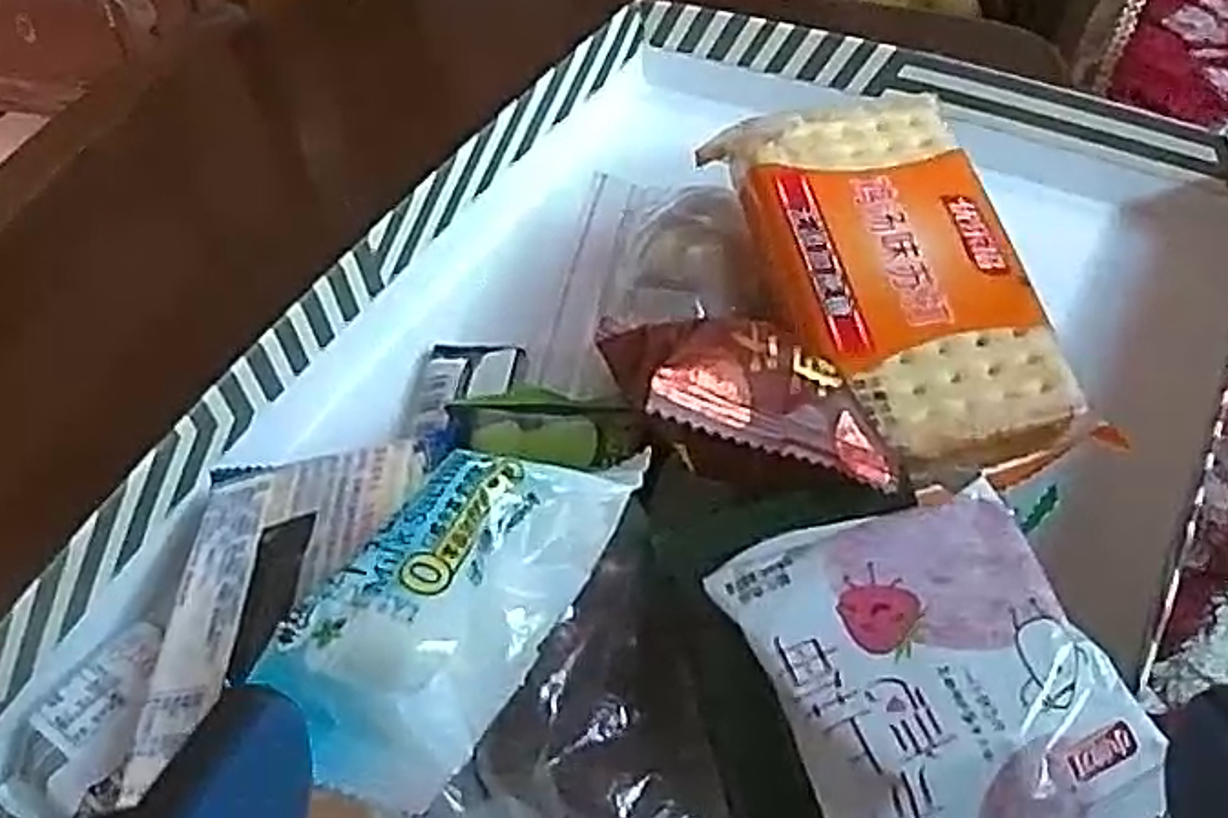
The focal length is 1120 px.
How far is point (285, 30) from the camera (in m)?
0.468
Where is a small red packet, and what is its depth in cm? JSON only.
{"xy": [750, 402], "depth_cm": 21.1}
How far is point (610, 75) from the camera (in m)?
0.378
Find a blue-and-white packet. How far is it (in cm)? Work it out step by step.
Position in the image: (438, 585)
Opposite edges: (367, 545), (525, 681)
Size in the image = sqrt((525 - 367)^2 + (681 - 545)^2) = 208 px
True size ≈ 3.5 cm
Depth = focal length * true size / size in the image = 1120 * 3.5 / 208 = 18.8 cm
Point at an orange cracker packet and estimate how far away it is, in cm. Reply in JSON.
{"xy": [898, 293], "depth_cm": 25.1}
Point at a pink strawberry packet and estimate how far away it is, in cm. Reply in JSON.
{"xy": [933, 733], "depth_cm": 17.7}
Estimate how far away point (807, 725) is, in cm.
18.3
